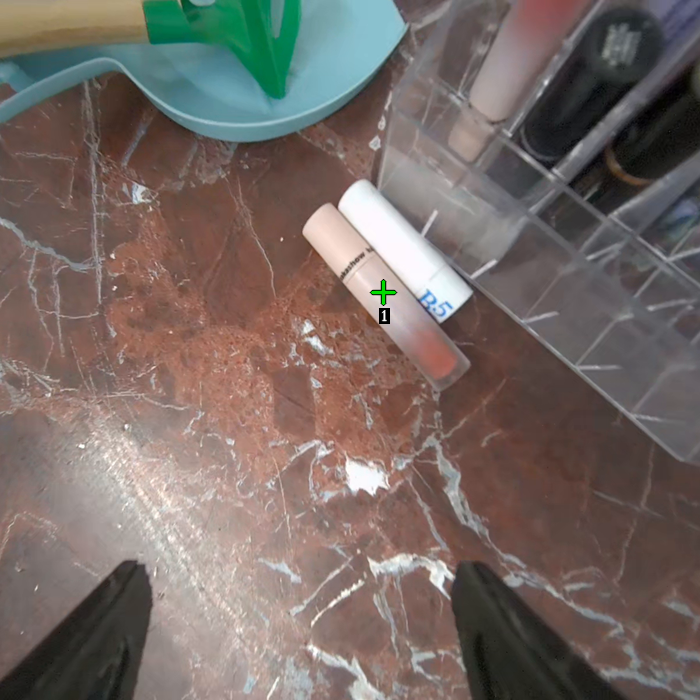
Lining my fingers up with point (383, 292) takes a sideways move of 3.5 centimetres to the right.
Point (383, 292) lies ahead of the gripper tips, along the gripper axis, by 10.0 centimetres.
